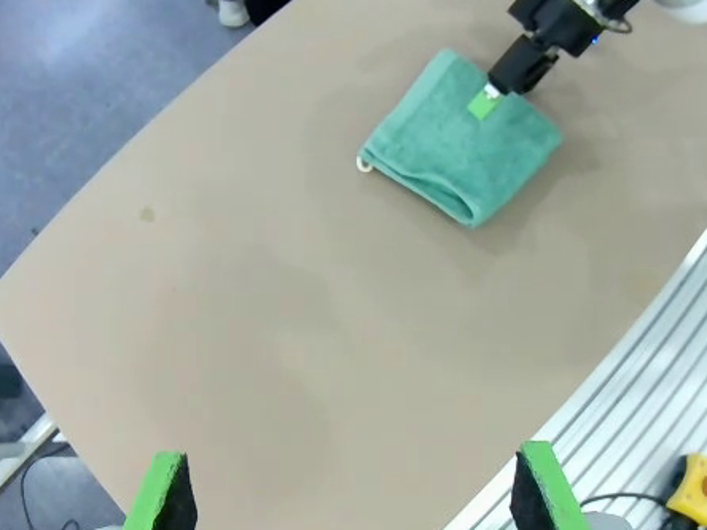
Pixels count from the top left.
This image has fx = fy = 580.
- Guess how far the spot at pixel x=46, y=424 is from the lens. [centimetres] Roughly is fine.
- 148 centimetres.
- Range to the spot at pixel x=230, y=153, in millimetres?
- 688 millimetres.
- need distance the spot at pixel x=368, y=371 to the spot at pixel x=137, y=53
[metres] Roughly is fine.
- 1.65 metres.
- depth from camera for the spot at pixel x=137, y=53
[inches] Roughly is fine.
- 71 inches.
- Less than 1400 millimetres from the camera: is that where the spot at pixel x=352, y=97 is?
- Yes.
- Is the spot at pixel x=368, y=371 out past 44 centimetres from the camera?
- Yes.
